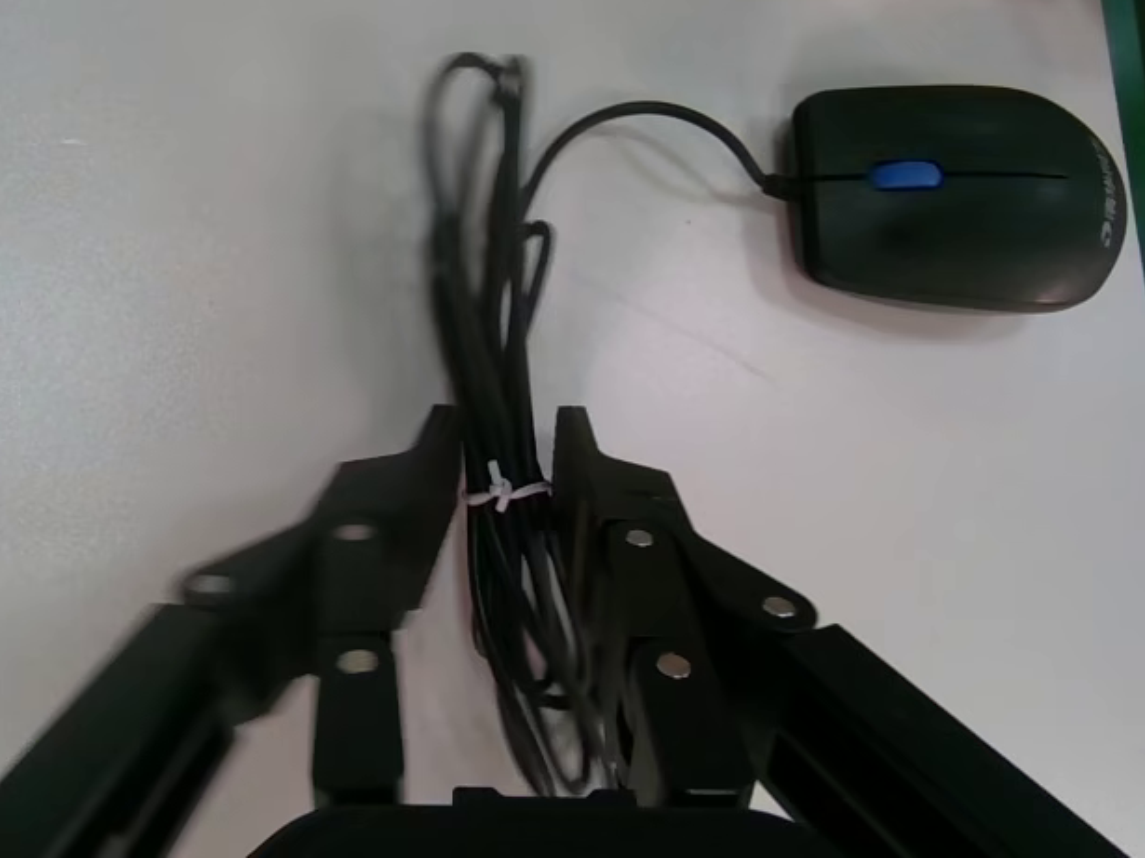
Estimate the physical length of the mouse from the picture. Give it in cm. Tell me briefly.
around 8.9 cm
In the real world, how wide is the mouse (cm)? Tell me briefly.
Probably around 5.8 cm.
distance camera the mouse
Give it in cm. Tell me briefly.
20.9 cm.
